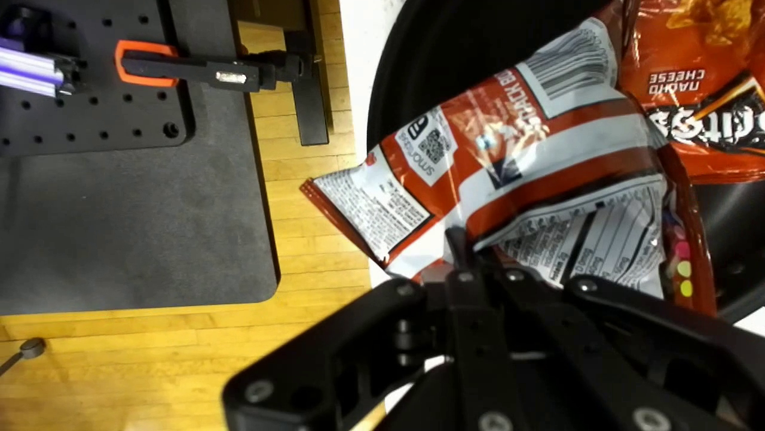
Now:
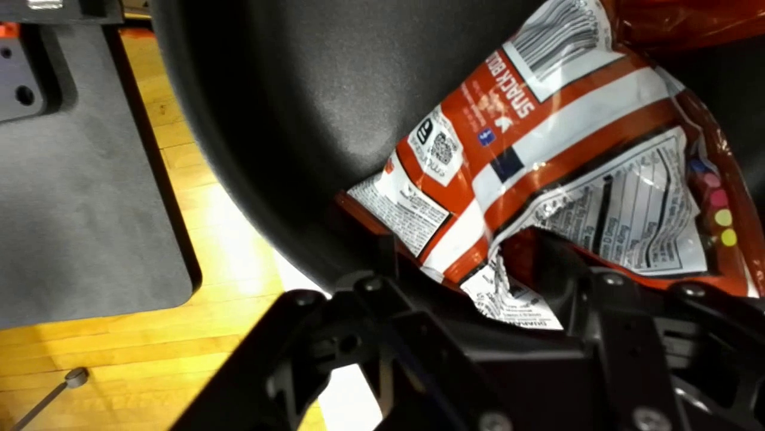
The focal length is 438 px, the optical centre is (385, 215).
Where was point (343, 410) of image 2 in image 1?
hidden
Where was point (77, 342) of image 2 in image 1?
hidden
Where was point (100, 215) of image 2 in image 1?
[208, 226]
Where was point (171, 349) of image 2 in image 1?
[138, 324]
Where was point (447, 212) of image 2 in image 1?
moved
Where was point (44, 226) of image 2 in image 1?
[156, 230]
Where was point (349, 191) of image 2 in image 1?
moved
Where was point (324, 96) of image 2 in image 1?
hidden
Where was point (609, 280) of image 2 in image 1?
on the gripper
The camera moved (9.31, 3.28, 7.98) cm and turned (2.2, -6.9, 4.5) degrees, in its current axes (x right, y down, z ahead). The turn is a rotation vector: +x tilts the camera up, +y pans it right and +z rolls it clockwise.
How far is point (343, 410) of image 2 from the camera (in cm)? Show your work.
Same point in image 1: hidden, so can't triangulate
Depth: about 28.5 cm
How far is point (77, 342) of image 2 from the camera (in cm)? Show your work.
Same point in image 1: hidden, so can't triangulate
Depth: about 143.5 cm
